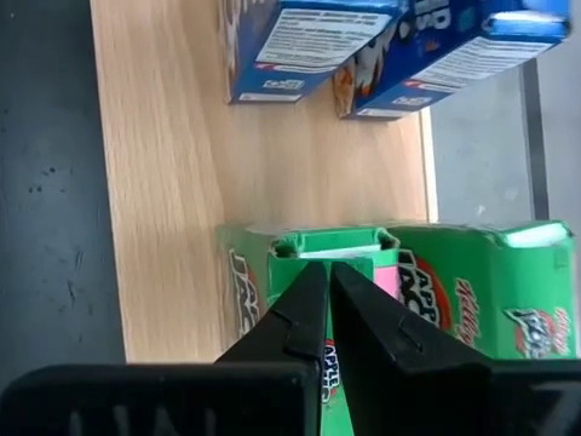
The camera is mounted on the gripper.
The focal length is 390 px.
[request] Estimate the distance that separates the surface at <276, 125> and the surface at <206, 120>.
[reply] 4.1 centimetres
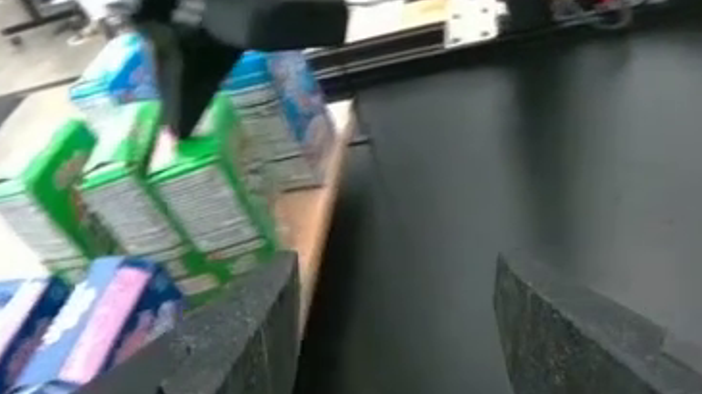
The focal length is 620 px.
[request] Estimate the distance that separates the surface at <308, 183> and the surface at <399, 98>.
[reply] 18.8 centimetres
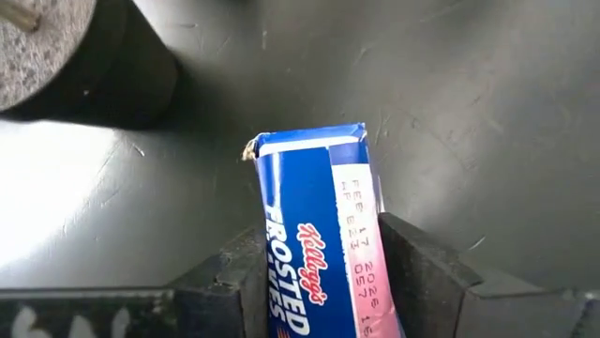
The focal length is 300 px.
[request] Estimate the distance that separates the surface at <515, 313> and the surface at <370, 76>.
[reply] 19.5 centimetres
